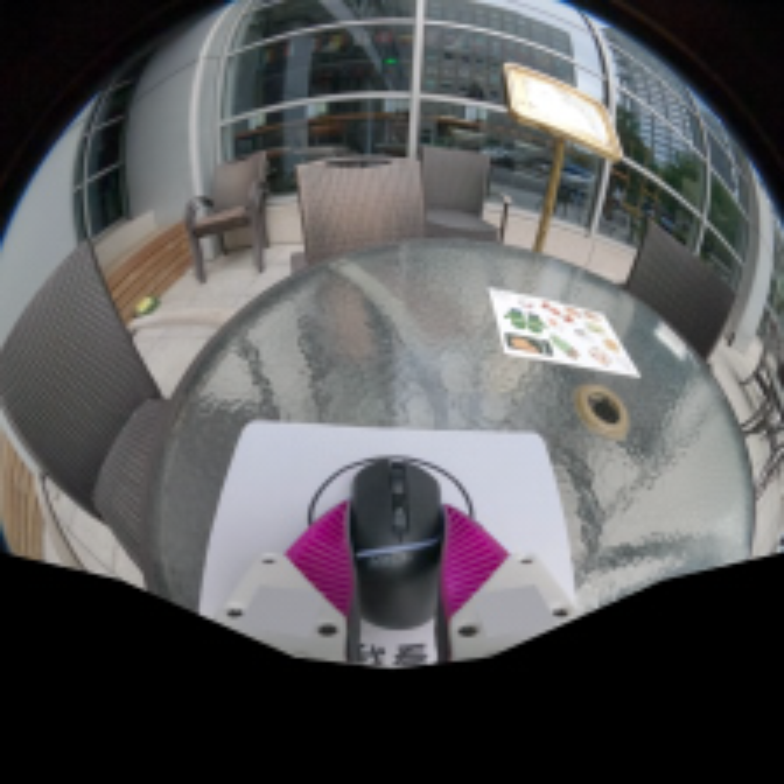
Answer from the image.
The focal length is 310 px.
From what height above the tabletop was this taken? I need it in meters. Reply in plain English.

The camera is 0.213 m above the tabletop.

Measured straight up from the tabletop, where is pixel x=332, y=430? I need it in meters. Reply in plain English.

Relative to the tabletop, the height of pixel x=332, y=430 is 0.000 m.

